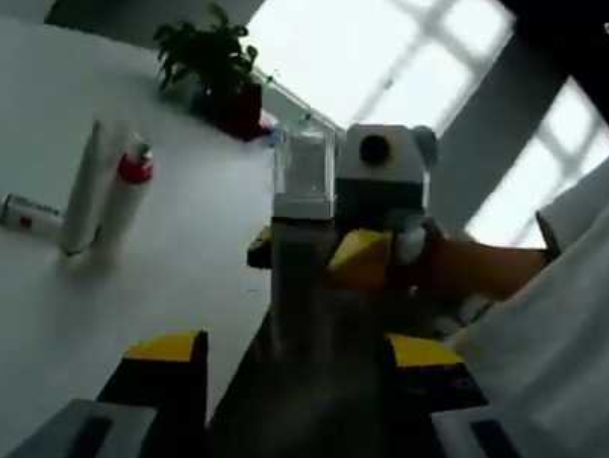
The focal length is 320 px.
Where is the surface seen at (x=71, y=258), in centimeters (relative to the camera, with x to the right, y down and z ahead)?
(-26.2, 4.2, 29.5)

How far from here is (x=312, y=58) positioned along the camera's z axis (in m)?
2.232

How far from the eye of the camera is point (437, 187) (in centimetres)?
241.0

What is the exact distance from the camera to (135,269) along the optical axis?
357mm

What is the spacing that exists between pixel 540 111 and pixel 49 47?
3.151 m

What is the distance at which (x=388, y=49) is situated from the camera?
2.129 m

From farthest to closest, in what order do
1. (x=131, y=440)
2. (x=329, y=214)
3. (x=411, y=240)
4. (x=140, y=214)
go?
(x=140, y=214)
(x=411, y=240)
(x=329, y=214)
(x=131, y=440)

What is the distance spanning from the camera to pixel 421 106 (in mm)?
2245

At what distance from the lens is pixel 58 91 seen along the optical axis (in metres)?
0.501

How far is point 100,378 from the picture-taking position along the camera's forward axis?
0.741 ft

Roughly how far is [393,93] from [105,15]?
2.804m

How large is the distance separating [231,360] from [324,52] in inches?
94.46

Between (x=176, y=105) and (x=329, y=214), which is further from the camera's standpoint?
(x=176, y=105)

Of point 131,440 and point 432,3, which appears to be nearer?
point 131,440

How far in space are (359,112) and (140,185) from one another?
2289mm

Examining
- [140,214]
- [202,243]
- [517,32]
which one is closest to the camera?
[140,214]

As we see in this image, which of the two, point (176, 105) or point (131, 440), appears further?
point (176, 105)

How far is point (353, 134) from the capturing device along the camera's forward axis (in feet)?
0.814

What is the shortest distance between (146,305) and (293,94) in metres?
2.316

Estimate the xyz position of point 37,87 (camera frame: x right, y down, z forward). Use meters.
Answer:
(-0.565, -0.278, 0.449)

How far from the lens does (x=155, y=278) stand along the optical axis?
1.216 ft

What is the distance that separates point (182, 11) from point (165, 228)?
261.8 cm

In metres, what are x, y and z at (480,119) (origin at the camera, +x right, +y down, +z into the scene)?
(1.418, -0.830, 2.167)
